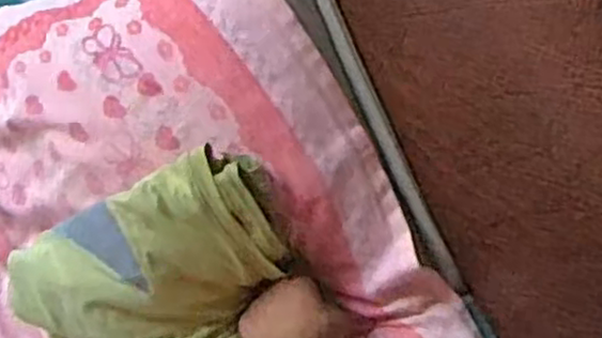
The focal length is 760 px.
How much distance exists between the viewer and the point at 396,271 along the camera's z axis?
61.9 centimetres

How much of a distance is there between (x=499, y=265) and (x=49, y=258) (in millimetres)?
365

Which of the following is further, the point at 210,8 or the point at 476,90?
the point at 210,8

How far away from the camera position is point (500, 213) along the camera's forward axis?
1.883ft

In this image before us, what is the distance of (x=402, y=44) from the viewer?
1.880ft

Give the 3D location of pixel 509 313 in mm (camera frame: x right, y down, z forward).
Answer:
(167, 116, 620)

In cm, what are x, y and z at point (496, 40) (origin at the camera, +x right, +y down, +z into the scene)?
(12.7, -8.4, 49.6)

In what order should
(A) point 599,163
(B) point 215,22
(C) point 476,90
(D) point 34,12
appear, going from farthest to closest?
(D) point 34,12 > (B) point 215,22 > (C) point 476,90 > (A) point 599,163

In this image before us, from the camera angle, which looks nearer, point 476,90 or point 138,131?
point 476,90

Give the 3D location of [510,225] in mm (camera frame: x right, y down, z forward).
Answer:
(155, 41, 572)

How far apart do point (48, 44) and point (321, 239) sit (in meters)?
0.28

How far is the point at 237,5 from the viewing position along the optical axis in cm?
59.3

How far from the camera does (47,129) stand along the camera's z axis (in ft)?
2.09

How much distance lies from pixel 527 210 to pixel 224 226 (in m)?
0.22

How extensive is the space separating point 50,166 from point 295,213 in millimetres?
219

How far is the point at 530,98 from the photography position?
1.624 feet

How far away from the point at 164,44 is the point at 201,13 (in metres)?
0.04

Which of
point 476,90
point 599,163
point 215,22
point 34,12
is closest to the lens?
point 599,163

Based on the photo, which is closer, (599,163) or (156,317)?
(599,163)

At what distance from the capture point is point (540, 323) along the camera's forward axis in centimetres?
59.1

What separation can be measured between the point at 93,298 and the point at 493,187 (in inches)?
12.63

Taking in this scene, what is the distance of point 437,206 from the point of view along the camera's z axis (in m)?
0.63

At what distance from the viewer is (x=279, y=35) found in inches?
23.12
